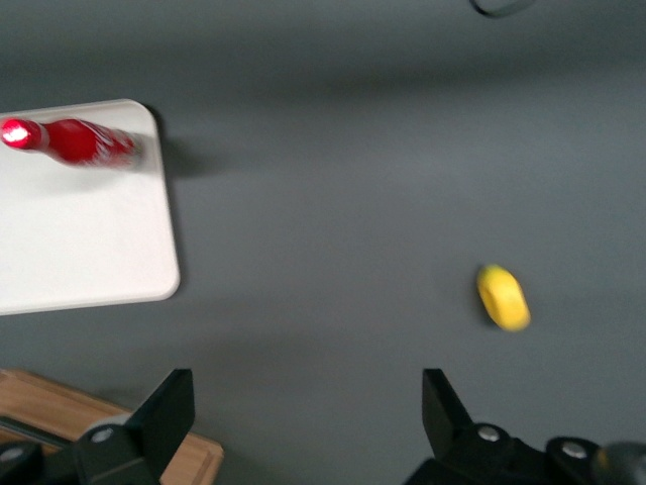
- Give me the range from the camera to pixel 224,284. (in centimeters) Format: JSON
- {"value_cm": 54.0}
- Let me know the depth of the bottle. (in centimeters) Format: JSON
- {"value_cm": 39.8}
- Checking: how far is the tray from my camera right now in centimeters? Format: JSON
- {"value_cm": 53.5}
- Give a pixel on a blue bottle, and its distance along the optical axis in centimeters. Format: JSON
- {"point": null, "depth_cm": null}
